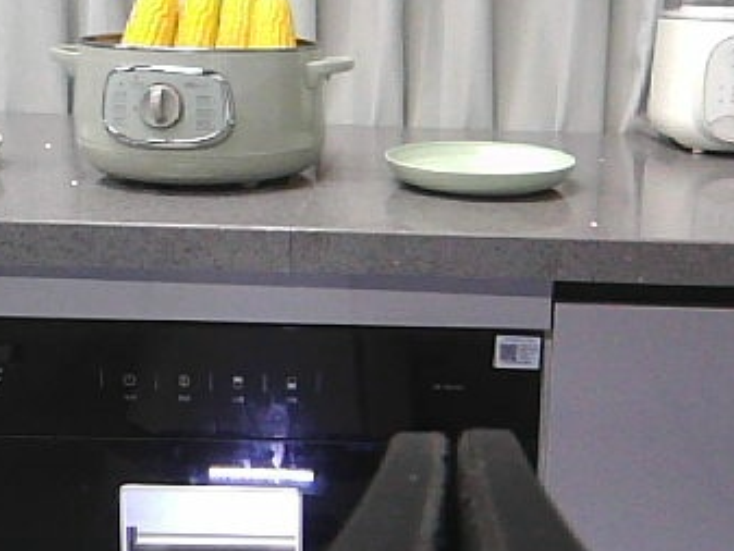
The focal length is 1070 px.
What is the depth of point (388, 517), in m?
0.095
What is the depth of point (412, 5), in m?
1.488
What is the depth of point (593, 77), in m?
1.501
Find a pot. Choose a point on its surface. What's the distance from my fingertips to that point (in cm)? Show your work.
Where the fingertips would meet: at (454, 510), depth ≈ 12.0 cm
Pot: at (164, 114), depth ≈ 97.6 cm
Ahead = object depth − fingertip depth = 97.6 − 12.0 = 85.6 cm
Right of the fingertips ≈ -26.2 cm
Down from the fingertips ≈ -14.6 cm
Distance = √(ahead² + right² + down²) = √(85.6² + (-26.2)² + (-14.6)²) = 90.7 cm
